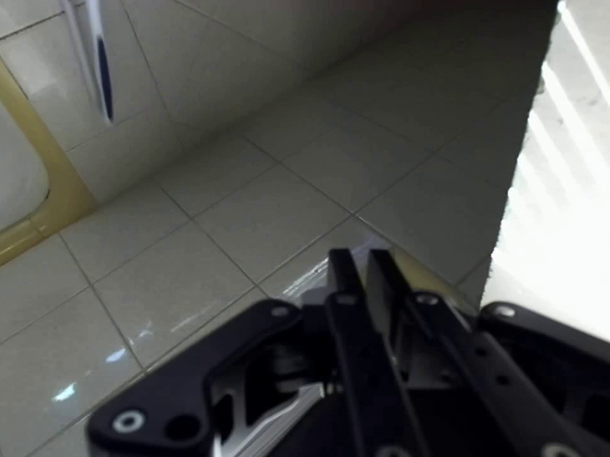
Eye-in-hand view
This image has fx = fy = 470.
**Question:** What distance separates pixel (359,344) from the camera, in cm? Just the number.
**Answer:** 10.0

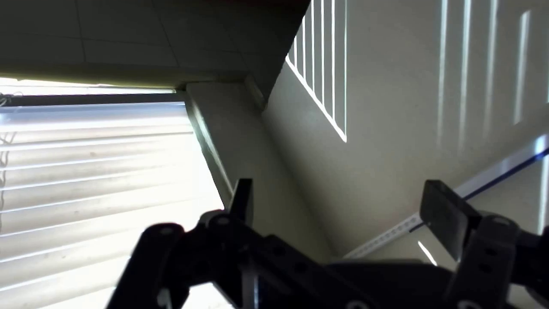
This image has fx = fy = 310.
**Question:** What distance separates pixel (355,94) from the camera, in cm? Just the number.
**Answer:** 28.4

